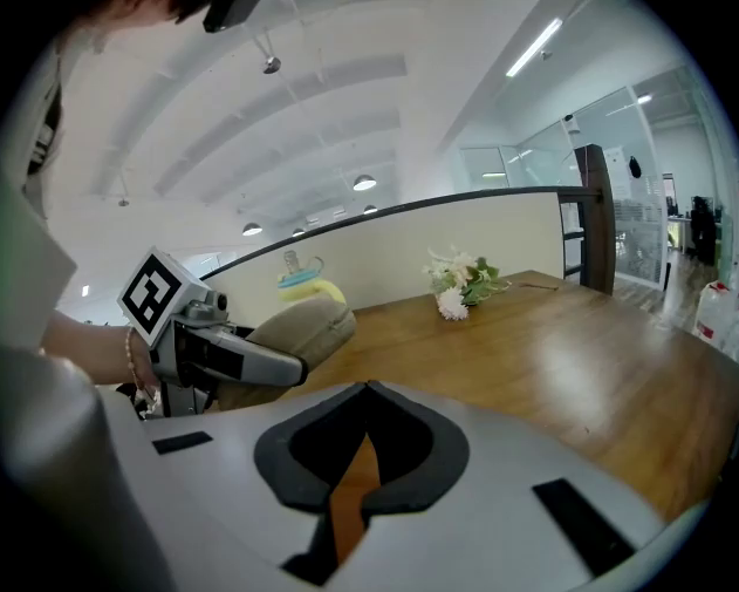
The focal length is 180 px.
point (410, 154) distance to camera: 297.1 cm.
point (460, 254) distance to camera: 32.2 cm.
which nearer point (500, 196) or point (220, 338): Point (220, 338).
